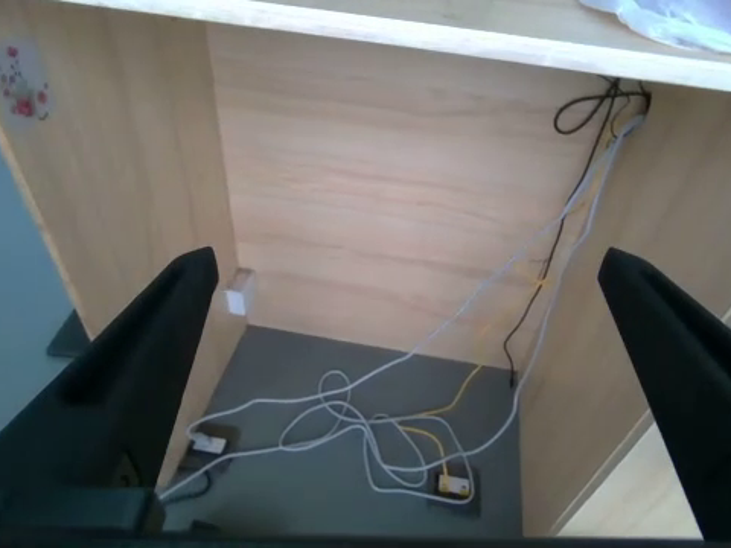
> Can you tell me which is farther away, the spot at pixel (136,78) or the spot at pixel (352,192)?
spot at pixel (352,192)
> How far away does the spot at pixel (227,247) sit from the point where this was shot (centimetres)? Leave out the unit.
116.6
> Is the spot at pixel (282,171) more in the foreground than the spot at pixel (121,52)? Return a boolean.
false
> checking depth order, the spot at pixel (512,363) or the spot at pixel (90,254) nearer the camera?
spot at pixel (90,254)
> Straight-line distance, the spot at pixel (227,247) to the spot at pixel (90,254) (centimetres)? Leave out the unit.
47.9
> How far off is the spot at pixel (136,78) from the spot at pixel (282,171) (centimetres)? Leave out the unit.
37.2
